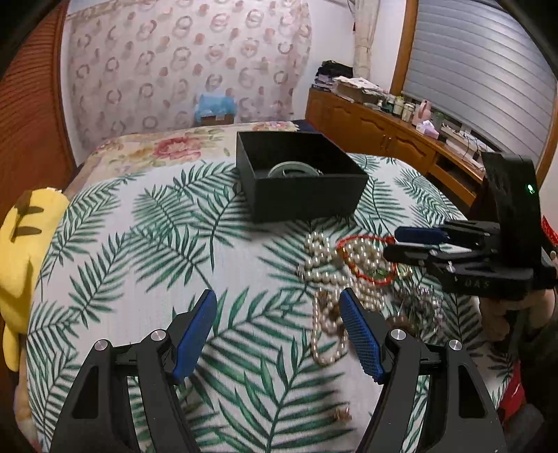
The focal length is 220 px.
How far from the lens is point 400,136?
1191mm

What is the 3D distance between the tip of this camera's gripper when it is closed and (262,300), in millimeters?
41

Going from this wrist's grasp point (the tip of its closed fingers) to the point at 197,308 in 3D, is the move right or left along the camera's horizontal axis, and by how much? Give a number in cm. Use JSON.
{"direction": "left", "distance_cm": 4.0}

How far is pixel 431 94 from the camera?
1146 millimetres

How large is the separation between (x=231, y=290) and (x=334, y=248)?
107mm

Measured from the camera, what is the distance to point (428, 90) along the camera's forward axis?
115.5 centimetres

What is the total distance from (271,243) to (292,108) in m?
2.243

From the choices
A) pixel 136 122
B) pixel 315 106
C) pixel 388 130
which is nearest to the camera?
pixel 388 130

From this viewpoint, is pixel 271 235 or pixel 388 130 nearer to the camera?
pixel 271 235

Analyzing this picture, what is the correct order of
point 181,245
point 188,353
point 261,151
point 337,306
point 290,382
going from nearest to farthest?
point 188,353 → point 290,382 → point 337,306 → point 181,245 → point 261,151

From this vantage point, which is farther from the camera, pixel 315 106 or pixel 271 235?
pixel 315 106

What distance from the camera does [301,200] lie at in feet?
0.704

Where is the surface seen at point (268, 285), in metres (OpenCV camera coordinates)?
(-0.009, 0.041, 0.176)

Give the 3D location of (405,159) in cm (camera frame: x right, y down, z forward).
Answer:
(85.9, -52.6, 120.7)

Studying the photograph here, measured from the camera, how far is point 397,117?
4.510 feet

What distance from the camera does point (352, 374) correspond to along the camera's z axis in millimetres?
129

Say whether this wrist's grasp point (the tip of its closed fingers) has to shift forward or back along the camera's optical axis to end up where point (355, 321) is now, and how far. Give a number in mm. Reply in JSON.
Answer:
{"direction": "back", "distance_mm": 40}

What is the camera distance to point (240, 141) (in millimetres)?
239

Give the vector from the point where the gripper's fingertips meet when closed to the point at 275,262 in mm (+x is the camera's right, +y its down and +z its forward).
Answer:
(-3, -12, 64)

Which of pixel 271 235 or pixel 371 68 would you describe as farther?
pixel 371 68

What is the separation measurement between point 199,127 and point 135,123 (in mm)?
943

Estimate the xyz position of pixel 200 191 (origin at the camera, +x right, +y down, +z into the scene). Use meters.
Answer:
(-0.099, -0.058, 0.254)

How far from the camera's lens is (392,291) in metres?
0.184

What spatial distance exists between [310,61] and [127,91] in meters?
1.817

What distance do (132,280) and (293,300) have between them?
5.67 inches

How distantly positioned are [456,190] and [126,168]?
176.9 centimetres

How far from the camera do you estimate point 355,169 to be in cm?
23.5
